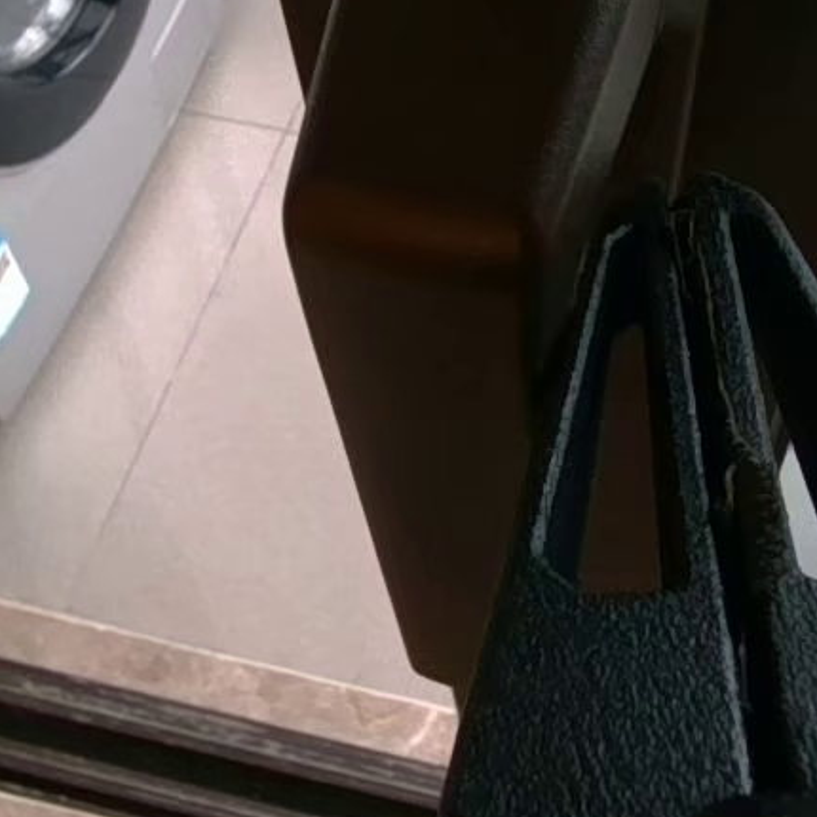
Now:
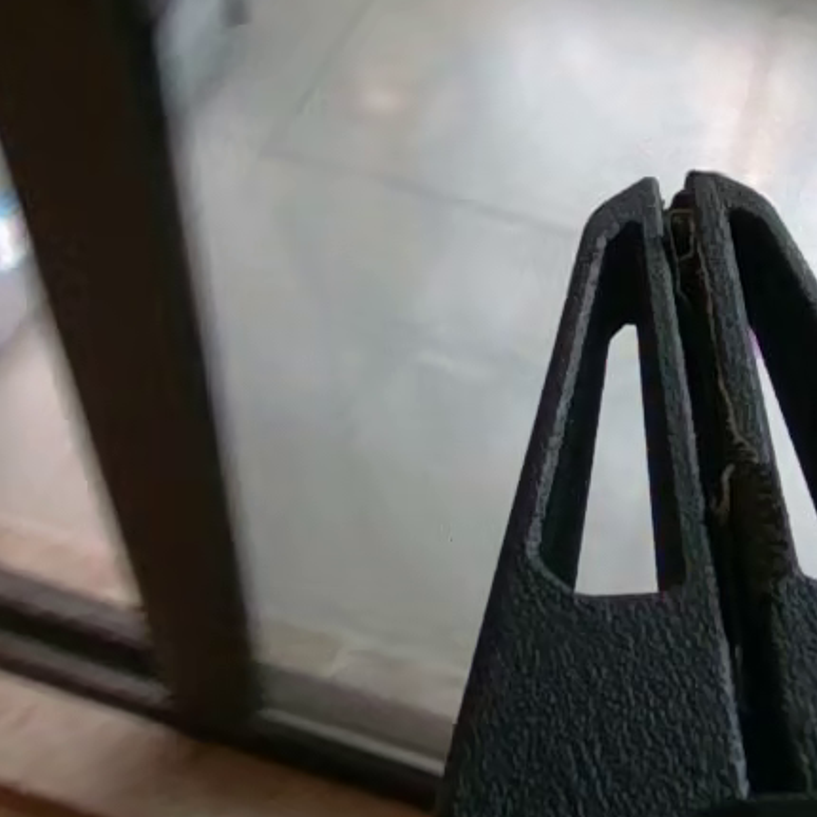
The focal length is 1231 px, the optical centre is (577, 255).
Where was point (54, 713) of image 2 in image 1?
out of view
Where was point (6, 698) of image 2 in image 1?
out of view
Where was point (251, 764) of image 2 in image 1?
out of view
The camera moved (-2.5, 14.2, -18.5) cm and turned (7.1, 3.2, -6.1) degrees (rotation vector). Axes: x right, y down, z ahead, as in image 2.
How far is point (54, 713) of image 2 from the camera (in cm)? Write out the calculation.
In image 1: out of view, so can't triangulate
Depth by eye ≈ 111.3 cm
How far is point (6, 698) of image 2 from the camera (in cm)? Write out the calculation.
In image 1: out of view, so can't triangulate
Depth by eye ≈ 111.6 cm
